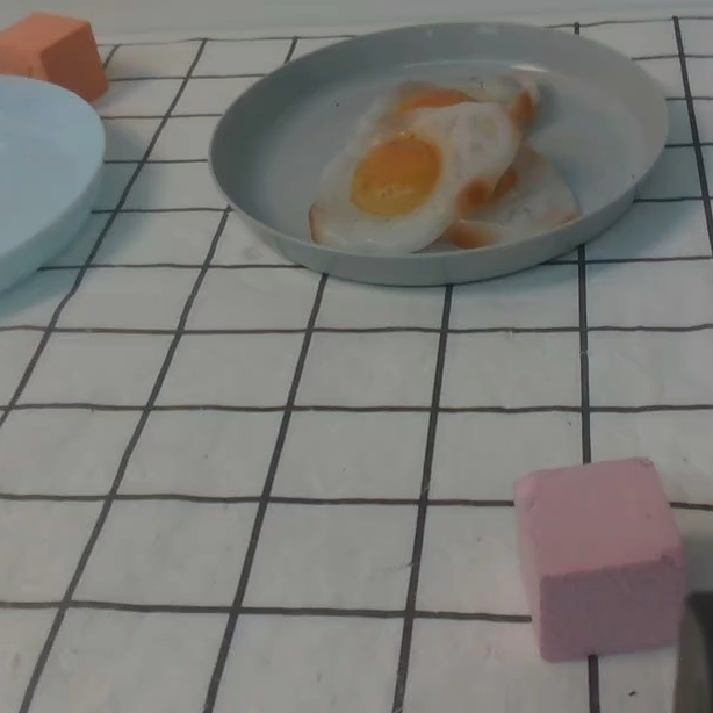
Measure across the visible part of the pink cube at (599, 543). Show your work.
Physical size ~ 4.8 cm
Endpoints: (589, 464), (614, 654)
Size in pixels = sqrt((614 - 589)**2 + (654 - 464)**2) = 192 px
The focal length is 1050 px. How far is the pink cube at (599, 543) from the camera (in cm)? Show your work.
Depth = focal length * physical size / size in pixels = 1050 * 4.8 / 192 = 26.2 cm
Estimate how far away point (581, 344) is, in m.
0.357
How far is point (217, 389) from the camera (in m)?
0.358
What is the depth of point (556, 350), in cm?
35.6
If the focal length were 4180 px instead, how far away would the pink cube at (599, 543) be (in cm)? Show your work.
Depth = focal length * physical size / size in pixels = 4180 * 4.8 / 192 = 104.5 cm
